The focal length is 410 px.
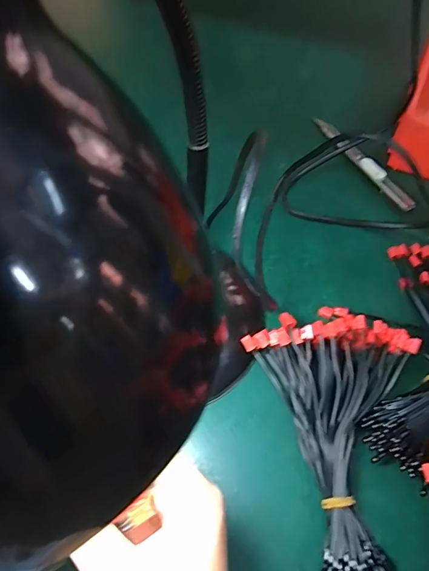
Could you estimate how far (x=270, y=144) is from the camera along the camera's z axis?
40.6 cm

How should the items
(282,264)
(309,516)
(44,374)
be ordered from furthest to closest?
(282,264) → (309,516) → (44,374)

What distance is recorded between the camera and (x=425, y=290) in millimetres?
321

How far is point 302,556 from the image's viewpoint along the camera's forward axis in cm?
24.0

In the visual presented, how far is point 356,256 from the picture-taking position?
34.4 cm

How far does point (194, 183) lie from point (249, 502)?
197 mm

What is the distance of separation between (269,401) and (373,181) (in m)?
0.226

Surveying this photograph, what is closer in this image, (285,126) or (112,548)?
(112,548)

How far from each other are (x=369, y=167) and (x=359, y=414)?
229 mm

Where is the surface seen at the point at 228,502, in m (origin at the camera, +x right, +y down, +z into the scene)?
(0.009, 0.135, 0.255)

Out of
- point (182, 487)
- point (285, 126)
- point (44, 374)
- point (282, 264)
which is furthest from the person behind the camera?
point (285, 126)

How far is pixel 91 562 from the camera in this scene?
0.158 meters

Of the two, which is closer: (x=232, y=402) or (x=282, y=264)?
(x=232, y=402)

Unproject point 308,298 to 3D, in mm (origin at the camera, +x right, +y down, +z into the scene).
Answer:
(75, 10, 325)

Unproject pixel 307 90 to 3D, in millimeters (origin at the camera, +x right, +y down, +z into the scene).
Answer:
(100, -209, 439)

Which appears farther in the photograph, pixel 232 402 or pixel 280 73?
pixel 280 73

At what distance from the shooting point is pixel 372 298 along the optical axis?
32.6 cm

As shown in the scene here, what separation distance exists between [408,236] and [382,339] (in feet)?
0.401

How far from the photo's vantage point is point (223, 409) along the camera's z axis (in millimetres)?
282

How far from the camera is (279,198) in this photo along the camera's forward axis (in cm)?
36.1

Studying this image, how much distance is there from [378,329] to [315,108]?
0.263 m

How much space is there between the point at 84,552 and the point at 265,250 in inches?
9.63

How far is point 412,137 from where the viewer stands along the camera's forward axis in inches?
13.98
